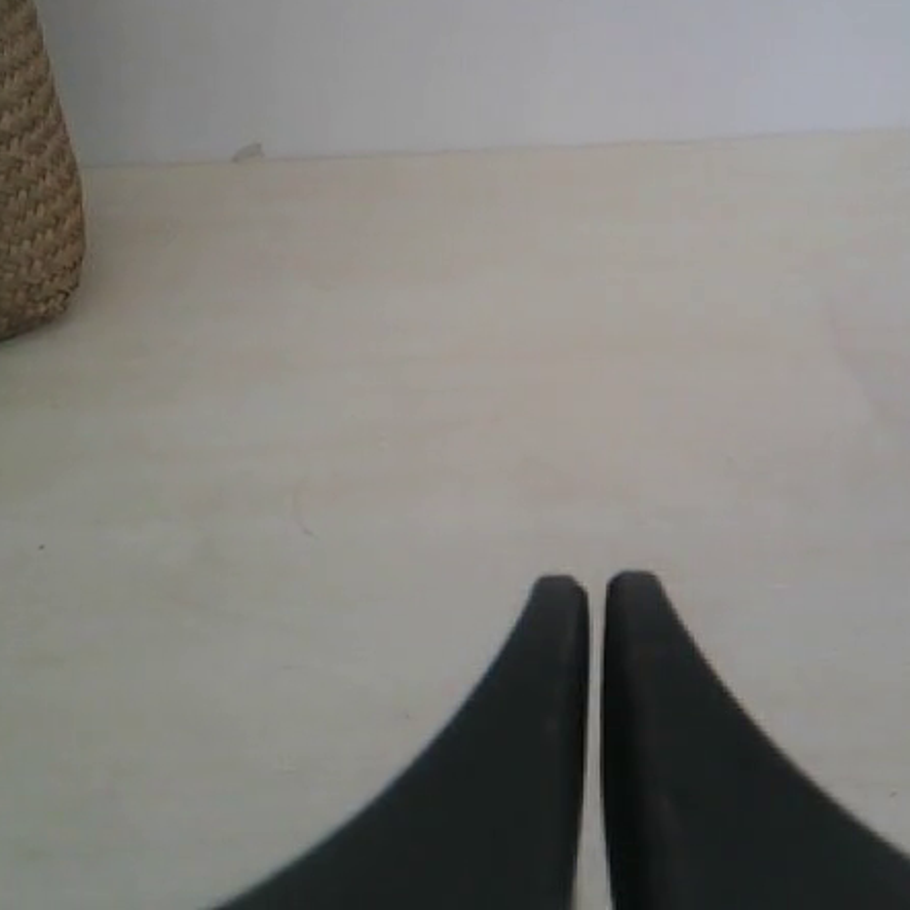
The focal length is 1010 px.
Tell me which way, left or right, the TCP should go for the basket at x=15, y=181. Pretty sure it's left.
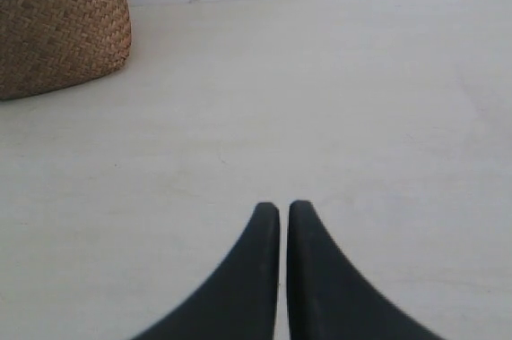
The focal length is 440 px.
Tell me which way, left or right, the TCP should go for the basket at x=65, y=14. Pretty sure it's left.
